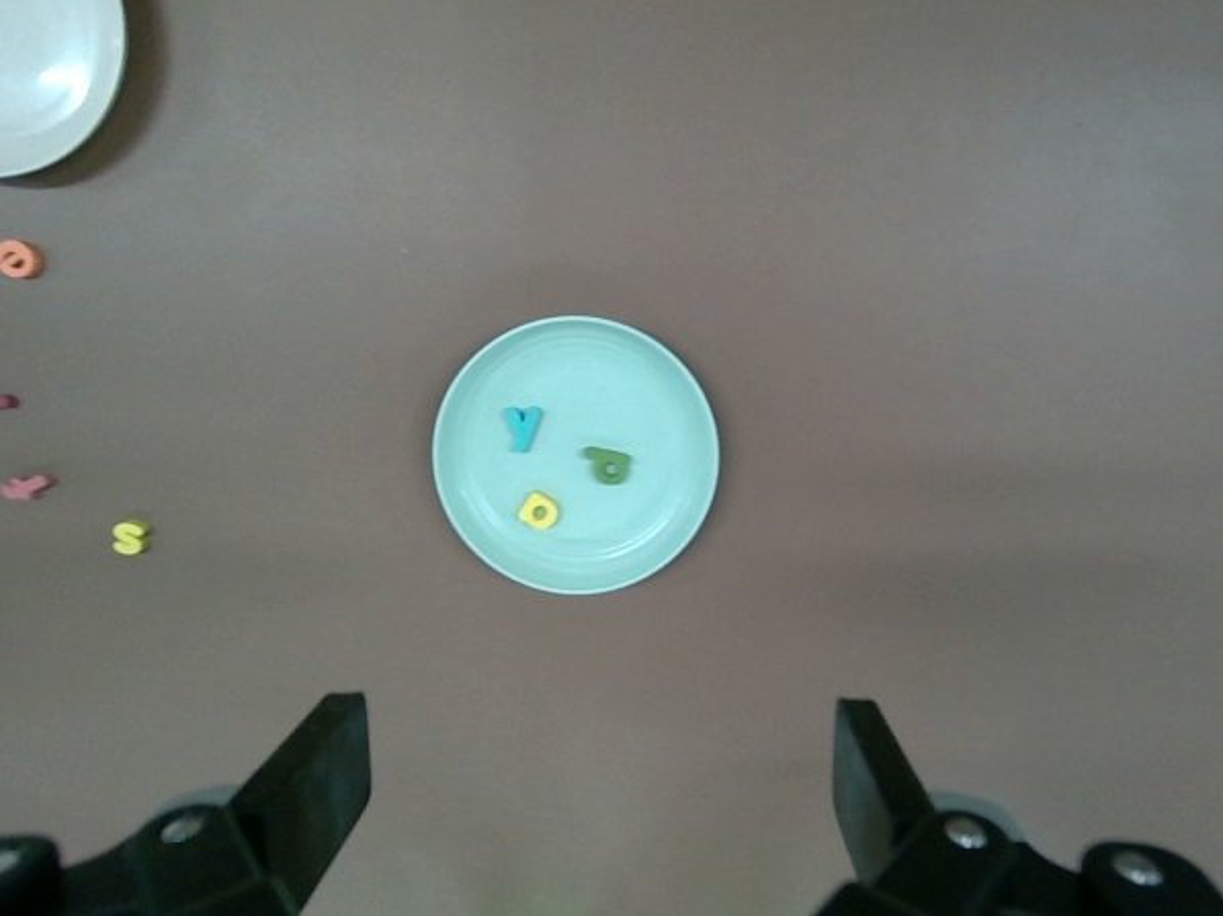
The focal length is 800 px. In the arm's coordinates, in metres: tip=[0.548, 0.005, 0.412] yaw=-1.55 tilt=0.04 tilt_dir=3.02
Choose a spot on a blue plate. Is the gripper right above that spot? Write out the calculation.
Blue plate: pixel (576, 443)
Where the gripper would land: (643, 421)
Gap right in the picture ≈ -0.048 m
Gap up in the picture ≈ -0.016 m
Picture right, in the arm's axes = (cos(yaw), sin(yaw)) = (cos(-1.55), sin(-1.55)) = (0.021, -1.000)
Picture up, in the arm's axes = (-sin(yaw), cos(yaw)) = (1.000, 0.021)
Move = gap right × picture right + gap up × picture up = -0.048 × (0.021, -1.000) + (-0.016) × (1.000, 0.021) = (-0.017, 0.048) m
New position = tip + move = (0.548, 0.005) + (-0.017, 0.048) = (0.531, 0.053) m
Length of the move = √((-0.017)² + 0.048²) = 0.051 m
Lined up (within 0.02 m)? 0.051 ≥ 0.02, so no
